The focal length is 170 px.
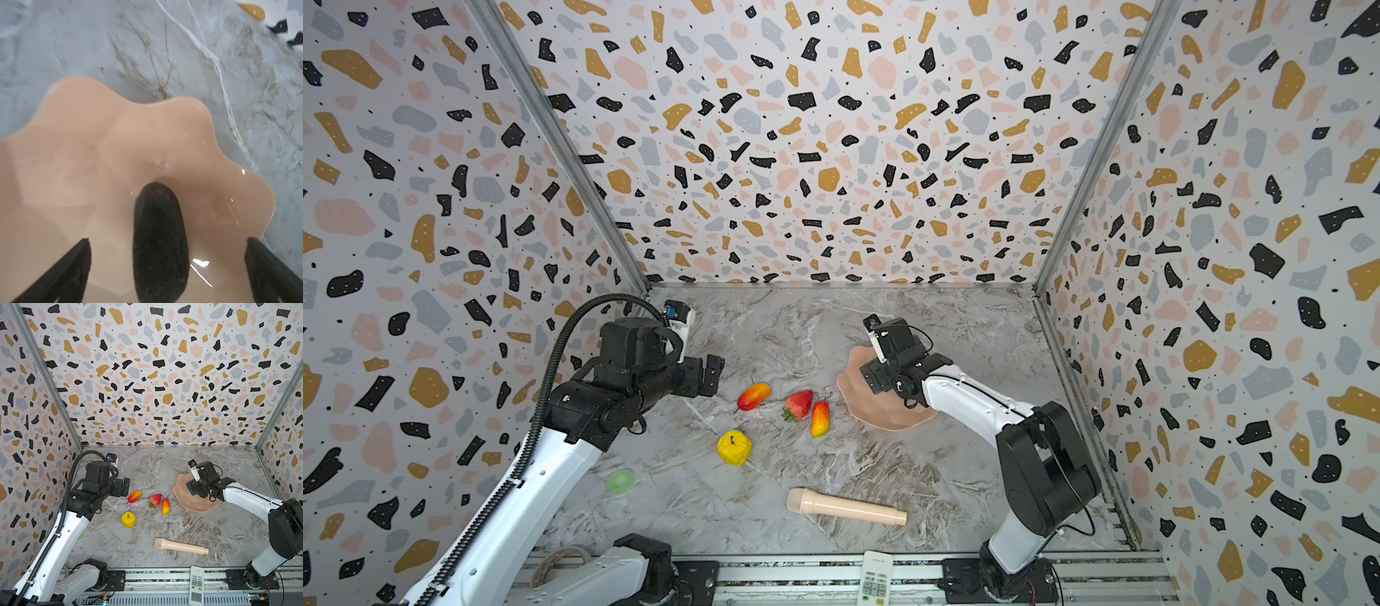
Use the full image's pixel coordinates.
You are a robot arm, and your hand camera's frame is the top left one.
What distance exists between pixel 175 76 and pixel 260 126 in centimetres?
13.9

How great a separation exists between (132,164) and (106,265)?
0.297 feet

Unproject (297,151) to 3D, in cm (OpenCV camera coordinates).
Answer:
(22.1, 0.0, 23.5)

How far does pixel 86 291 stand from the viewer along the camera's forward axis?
0.515 ft

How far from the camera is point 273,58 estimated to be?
26.3cm

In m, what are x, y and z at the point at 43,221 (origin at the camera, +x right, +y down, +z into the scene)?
(-0.088, 0.054, 0.151)

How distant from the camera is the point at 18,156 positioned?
0.132 meters

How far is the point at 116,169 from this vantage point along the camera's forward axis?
0.171 metres

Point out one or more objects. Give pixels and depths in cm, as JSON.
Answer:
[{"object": "near-black avocado", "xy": [158, 236], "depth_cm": 13.3}]

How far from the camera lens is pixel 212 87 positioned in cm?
22.9

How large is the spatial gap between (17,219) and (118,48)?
0.193m

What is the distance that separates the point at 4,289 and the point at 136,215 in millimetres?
100

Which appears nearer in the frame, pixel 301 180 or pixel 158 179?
pixel 158 179

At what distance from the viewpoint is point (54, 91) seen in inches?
4.85

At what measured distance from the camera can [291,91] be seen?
0.256 m

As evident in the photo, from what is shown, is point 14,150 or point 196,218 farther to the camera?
point 196,218

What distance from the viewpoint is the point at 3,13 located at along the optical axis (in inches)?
7.77

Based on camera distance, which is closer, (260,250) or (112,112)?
(260,250)
